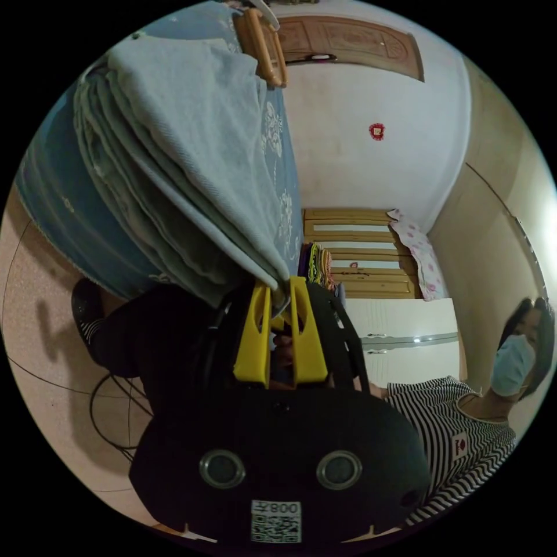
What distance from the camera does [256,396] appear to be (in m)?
0.05

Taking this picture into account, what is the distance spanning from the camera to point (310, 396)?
4.9 centimetres
